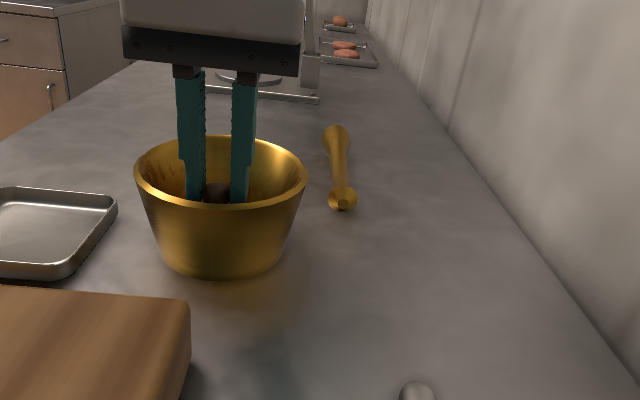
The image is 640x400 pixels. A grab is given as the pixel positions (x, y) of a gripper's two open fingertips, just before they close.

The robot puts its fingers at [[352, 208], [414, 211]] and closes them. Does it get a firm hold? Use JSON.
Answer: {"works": false, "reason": "finger_hits_object"}

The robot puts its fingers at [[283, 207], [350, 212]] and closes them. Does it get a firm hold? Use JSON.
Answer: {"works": false, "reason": "slips"}

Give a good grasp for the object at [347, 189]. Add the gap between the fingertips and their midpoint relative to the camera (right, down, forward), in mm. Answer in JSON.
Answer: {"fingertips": [[309, 205], [372, 207]], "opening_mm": 69, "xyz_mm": [23, 7, 470]}

